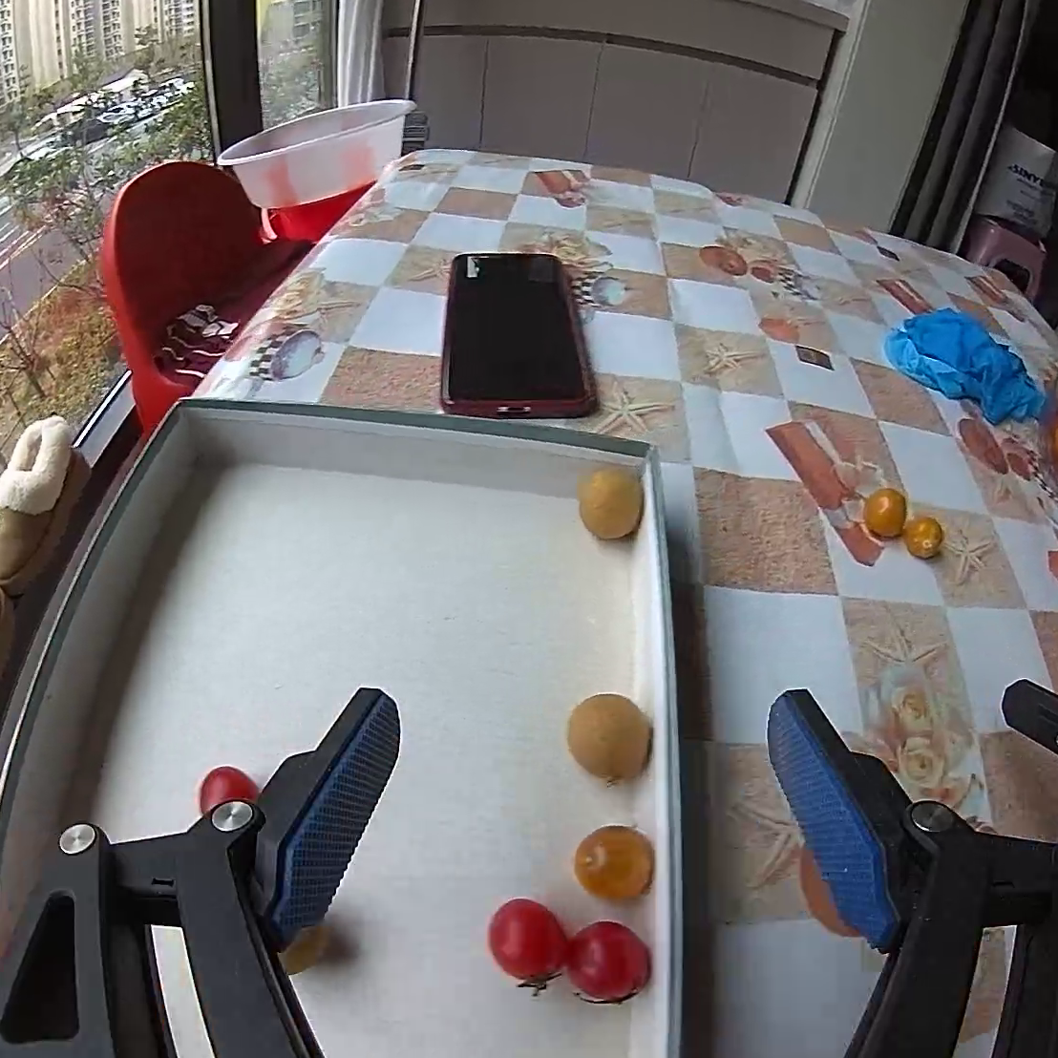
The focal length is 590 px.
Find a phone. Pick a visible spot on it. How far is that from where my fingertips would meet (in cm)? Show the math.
Where the fingertips would meet: pixel (582, 694), depth ≈ 13.1 cm
Phone: pixel (516, 354), depth ≈ 30.2 cm
Ahead = object depth - fingertip depth = 30.2 - 13.1 = 17.1 cm
Right of the fingertips ≈ -3.6 cm
Down from the fingertips ≈ -13.4 cm
Straight-line distance = √(ahead² + right² + down²) = √(17.1² + (-3.6)² + (-13.4)²) = 22.0 cm
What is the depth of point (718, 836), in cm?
17.6
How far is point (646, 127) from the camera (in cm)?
126.9
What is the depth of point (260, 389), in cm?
26.9
